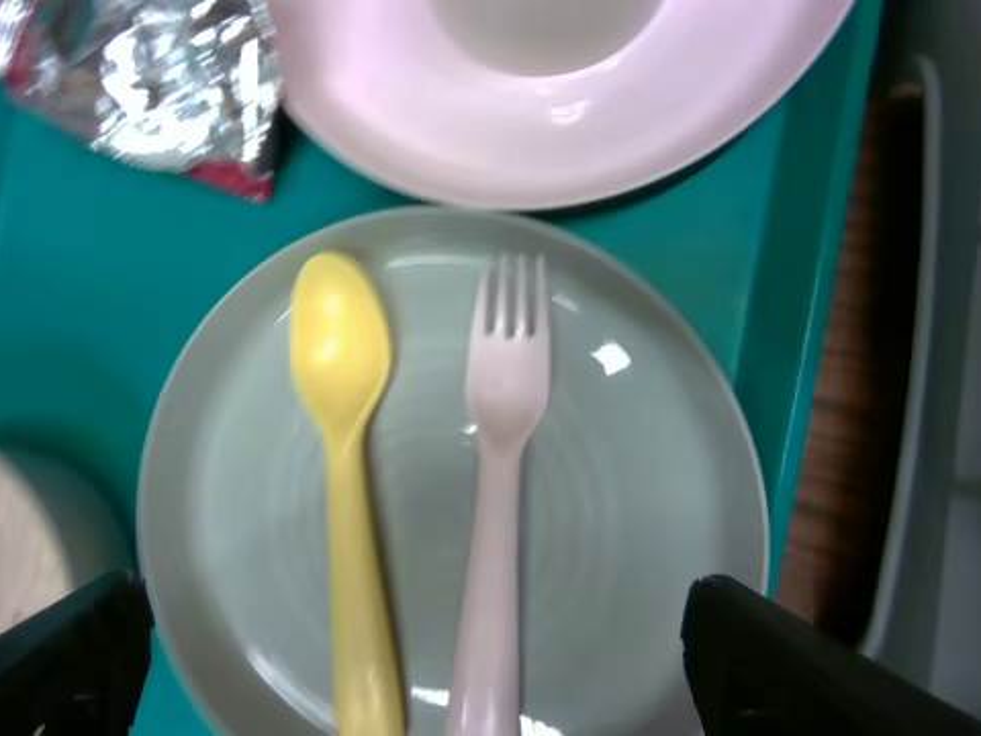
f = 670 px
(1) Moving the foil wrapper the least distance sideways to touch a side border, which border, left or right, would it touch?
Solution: left
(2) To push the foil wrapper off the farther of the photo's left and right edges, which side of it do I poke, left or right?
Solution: left
